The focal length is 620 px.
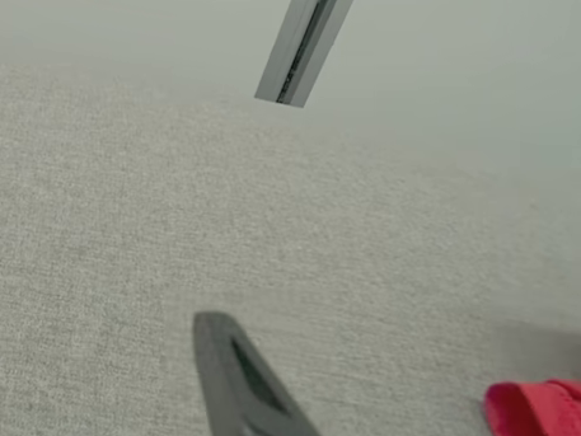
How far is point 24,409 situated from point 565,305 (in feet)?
0.888

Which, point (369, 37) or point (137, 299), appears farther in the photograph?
point (369, 37)

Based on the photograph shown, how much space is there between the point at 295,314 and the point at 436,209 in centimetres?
16.0

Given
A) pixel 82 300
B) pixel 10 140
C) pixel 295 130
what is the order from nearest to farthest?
pixel 82 300 < pixel 10 140 < pixel 295 130

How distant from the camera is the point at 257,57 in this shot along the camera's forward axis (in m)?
0.845

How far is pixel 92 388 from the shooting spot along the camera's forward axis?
0.617ft

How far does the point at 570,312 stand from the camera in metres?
0.343

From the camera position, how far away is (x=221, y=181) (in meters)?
0.333

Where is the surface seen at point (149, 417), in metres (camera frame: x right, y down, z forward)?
(-0.042, 0.062, 0.189)

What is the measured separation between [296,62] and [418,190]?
50.5 centimetres

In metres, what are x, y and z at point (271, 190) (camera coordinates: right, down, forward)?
(-0.011, -0.015, 0.344)

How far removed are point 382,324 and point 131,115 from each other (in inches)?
7.60

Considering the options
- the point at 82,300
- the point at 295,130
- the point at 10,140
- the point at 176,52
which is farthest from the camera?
the point at 176,52

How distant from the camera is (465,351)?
0.282m

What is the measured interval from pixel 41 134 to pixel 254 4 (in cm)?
54.4

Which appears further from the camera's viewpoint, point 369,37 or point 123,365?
point 369,37

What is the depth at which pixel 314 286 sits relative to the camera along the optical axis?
0.280m

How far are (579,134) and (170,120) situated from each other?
0.752 m

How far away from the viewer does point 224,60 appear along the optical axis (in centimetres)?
83.6

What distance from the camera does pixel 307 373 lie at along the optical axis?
23.4cm

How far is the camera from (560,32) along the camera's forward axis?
905 millimetres

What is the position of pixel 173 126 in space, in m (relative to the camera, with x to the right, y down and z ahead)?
(-0.068, -0.056, 0.378)

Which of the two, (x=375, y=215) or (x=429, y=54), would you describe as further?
(x=429, y=54)
